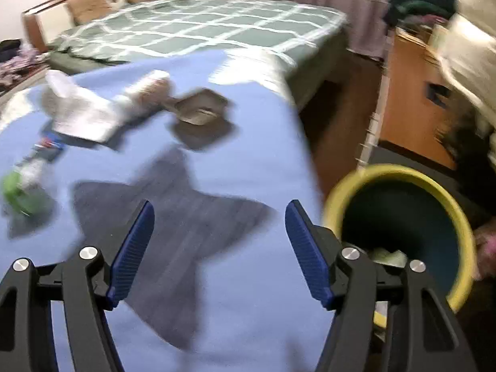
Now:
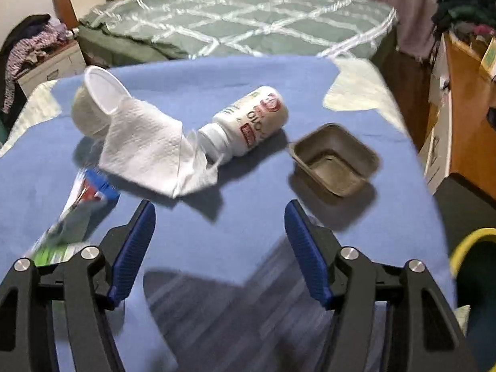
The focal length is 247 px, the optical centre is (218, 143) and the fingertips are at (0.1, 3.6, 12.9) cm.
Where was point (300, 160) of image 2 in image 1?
[178, 111]
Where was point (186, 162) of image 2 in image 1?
[108, 122]
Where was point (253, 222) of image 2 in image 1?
[141, 150]
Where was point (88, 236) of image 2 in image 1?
[45, 167]
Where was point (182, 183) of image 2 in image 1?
[103, 133]
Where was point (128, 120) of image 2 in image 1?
[73, 99]
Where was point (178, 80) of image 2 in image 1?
[113, 78]
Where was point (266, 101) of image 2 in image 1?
[159, 79]
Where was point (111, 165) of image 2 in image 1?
[61, 128]
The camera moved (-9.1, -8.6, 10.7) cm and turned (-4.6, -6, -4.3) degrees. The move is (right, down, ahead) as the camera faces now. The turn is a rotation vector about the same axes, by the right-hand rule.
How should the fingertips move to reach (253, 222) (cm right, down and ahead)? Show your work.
Match in image 1: (141, 150)
Lens distortion: small
Corrected for the turn = (141, 150) rotated by (4.6, 6, 4.3) degrees = (169, 126)
Disparity in y = 126 - 222 = -96 px
Pixels from centre = 126 - 143 = -17 px
Depth = (focal length * move down - pixels from centre * move ahead) / disparity = (247 * (-8.6) - (-17) * 10.7) / (-96) = (-2124.2 - (-181.9)) / (-96) = -1942.3 / (-96) = 20.2 cm
Right of the camera ≈ 2.9 cm
Down from the camera ≈ 6.8 cm
From the fingertips = (right, down, depth) - fingertips = (2.9, 6.8, 20.2) - (0.1, 3.6, 12.9) = (2.8, 3.2, 7.3) cm
Is that point where the fingertips would close? no
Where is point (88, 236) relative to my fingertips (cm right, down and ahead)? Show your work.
Match in image 1: (45, 167)
Lens distortion: too large to triangulate
Depth by eye ≈ 19.6 cm
Right of the camera ≈ -12.2 cm
Down from the camera ≈ 8.8 cm
From the fingertips = (right, down, depth) - fingertips = (-12.2, 8.8, 19.6) - (0.1, 3.6, 12.9) = (-12.3, 5.2, 6.7) cm
Is that point where the fingertips would close? no
